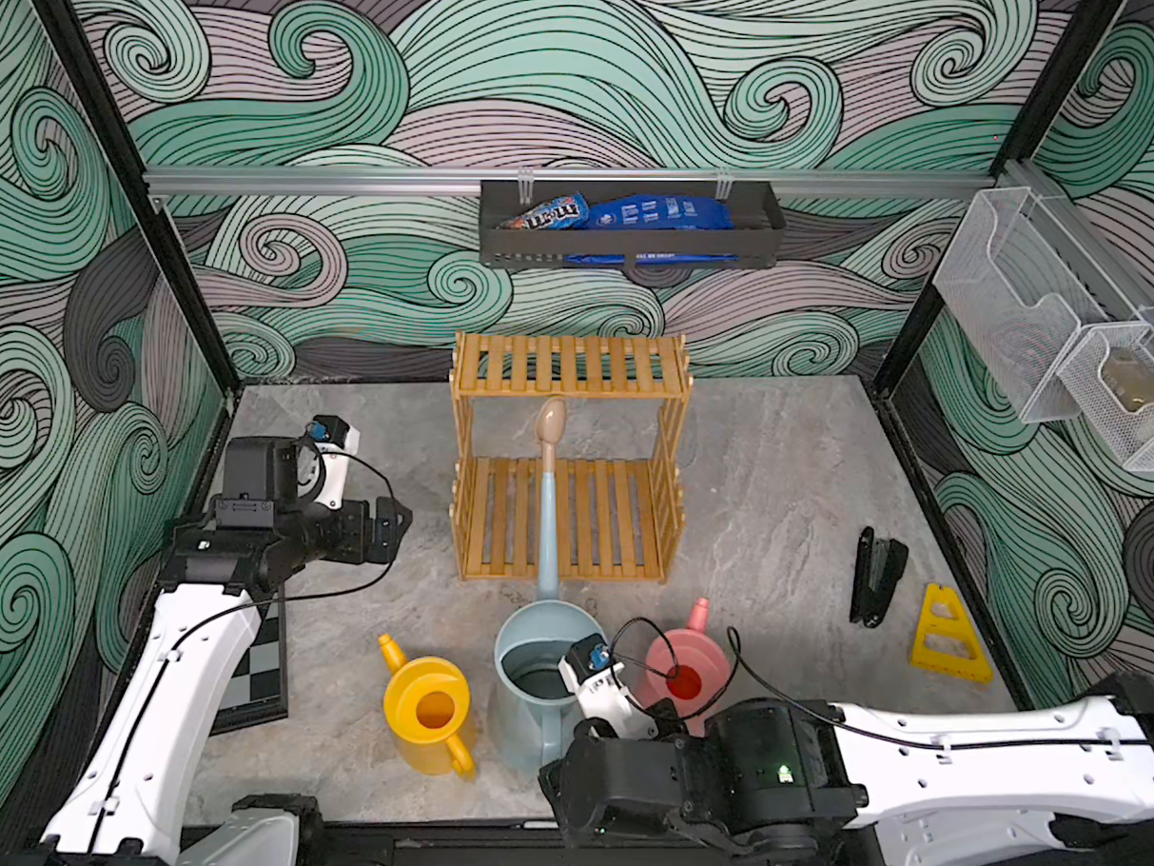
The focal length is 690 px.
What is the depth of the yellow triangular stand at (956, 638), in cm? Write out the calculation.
Actual span ≈ 10.7 cm
Opposite edges: (948, 675), (963, 600)
Span in the image = √((963 - 948)² + (675 - 600)²) = 76 px
Depth = focal length × actual span / span in the image = 690 × 10.7 / 76 = 97.1 cm
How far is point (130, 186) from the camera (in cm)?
95.3
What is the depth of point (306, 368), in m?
1.264
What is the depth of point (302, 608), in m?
0.957
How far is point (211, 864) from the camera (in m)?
0.513
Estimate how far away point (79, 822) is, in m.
0.396
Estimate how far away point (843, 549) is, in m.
1.026
